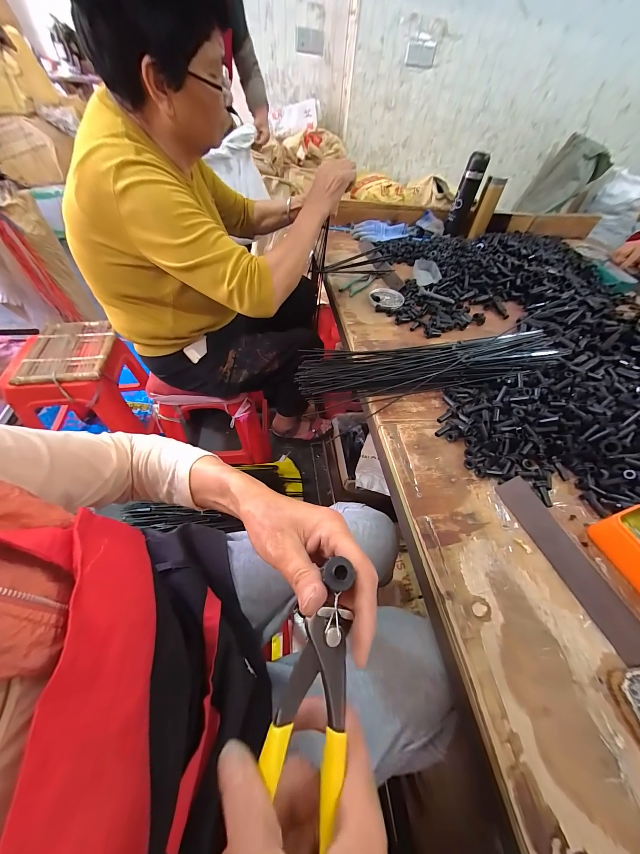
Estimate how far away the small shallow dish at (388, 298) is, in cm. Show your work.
Edges: (369, 298), (404, 298)
Physical size ≈ 9.3 cm
Apparent size = 404 − 369 = 35 px
Focal length ≈ 290 px
Distance = focal length × physical size ÷ apparent size = 290 × 9.3 ÷ 35 = 77.1 cm
